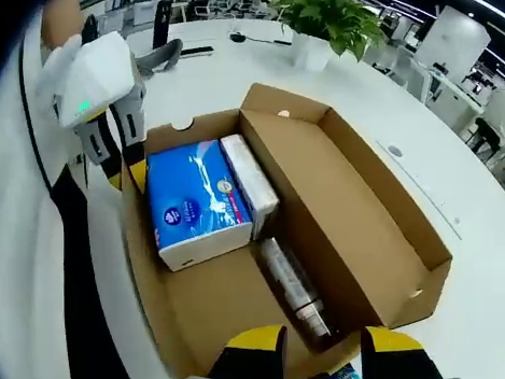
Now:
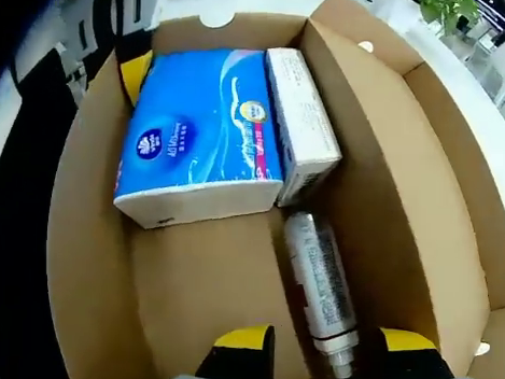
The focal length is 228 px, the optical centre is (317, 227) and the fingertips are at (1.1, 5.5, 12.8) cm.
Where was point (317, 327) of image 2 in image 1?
[293, 302]
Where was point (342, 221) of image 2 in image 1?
[292, 236]
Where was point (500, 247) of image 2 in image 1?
[419, 229]
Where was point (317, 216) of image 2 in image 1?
[277, 237]
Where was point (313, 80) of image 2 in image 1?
[253, 154]
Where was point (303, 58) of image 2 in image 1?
[243, 140]
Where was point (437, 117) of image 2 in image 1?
[347, 148]
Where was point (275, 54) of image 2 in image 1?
[226, 142]
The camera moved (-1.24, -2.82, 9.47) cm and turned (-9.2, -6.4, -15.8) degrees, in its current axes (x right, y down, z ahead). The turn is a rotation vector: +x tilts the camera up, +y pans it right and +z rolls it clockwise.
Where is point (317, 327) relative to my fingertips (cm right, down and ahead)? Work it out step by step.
Match in image 1: (293, 302)
Lens distortion: small
Corrected for the turn = (293, 302) rotated by (9.2, 6.4, 15.8) degrees = (305, 258)
Shift in y = 258 − 327 = -69 px
Pixels from centre = 258 − 227 = 31 px
Depth = (focal length × move down − pixels from centre × move ahead) ÷ shift = (228 × (-2.82) − 31 × 9.47) ÷ (-69) = (-642.96 − 293.57) ÷ (-69) = -936.53 ÷ (-69) = 13.6 cm
Right of the camera ≈ 0.0 cm
Down from the camera ≈ 6.4 cm
From the fingertips = (right, down, depth) − fingertips = (0.0, 6.4, 13.6) − (1.1, 5.5, 12.8) = (-1.1, 0.9, 0.8) cm
Is that point where the fingertips would close? maybe
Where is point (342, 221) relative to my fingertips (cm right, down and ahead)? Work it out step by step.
Match in image 1: (292, 236)
Lens distortion: small
Corrected for the turn = (292, 236) rotated by (9.2, 6.4, 15.8) degrees = (321, 196)
Shift in y = 196 − 221 = -25 px
Pixels from centre = 196 − 227 = -31 px
Depth = (focal length × move down − pixels from centre × move ahead) ÷ shift = (228 × (-2.82) − (-31) × 9.47) ÷ (-25) = (-642.96 − (-293.57)) ÷ (-25) = -349.39 ÷ (-25) = 14.0 cm
Right of the camera = (x − centre x) × depth ÷ focal length = (342 − 317) × 14.0 ÷ 228 = 1.5 cm
Down from the camera = (y − centre y) × depth ÷ focal length = (221 − 227) × 14.0 ÷ 228 = -0.4 cm
From the fingertips = (right, down, depth) − fingertips = (1.5, -0.4, 14.0) − (1.1, 5.5, 12.8) = (0.4, -5.9, 1.2) cm
Is that point where the fingertips would close? no
